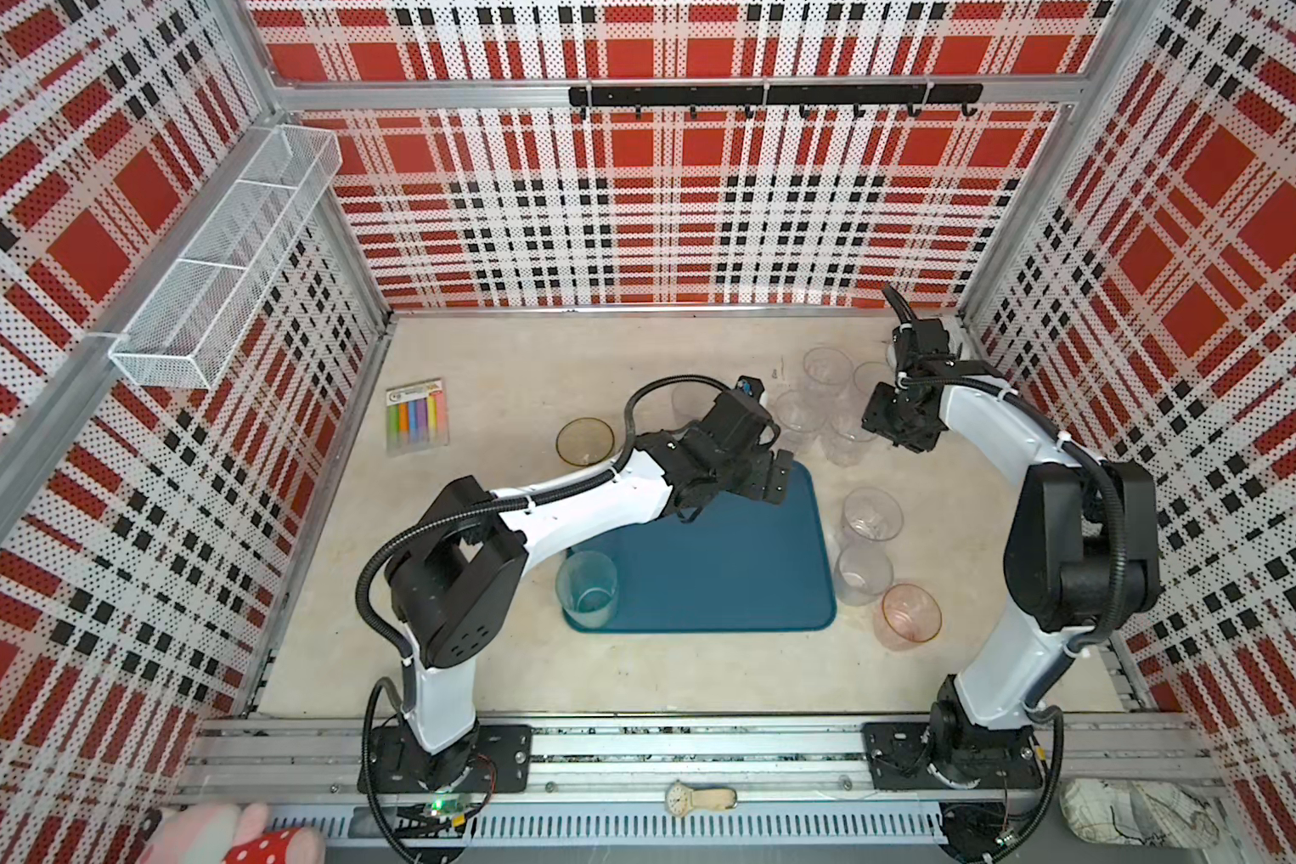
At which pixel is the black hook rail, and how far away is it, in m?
(589, 101), 0.900 m
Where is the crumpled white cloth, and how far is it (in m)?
(1107, 813), 0.683 m
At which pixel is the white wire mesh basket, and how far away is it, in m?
(183, 331), 0.693 m
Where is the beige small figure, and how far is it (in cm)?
(681, 798), 70.8 cm
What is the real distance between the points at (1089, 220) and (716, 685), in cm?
87.4
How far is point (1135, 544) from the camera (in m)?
0.493
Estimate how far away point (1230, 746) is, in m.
0.722
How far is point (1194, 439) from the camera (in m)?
0.762
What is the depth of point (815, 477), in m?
0.986
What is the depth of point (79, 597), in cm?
61.8
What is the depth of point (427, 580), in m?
0.494
